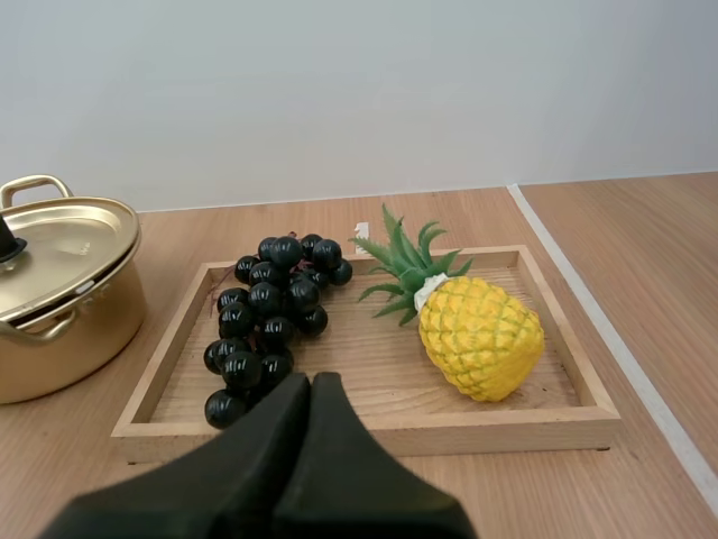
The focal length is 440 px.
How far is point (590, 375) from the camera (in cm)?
23.9
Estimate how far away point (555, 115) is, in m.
0.43
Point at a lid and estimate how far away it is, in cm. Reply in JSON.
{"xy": [75, 236], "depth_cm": 31.1}
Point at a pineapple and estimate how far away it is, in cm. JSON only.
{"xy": [479, 334], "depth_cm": 21.8}
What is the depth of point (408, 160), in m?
0.46
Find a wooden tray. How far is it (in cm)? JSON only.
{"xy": [562, 409], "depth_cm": 22.1}
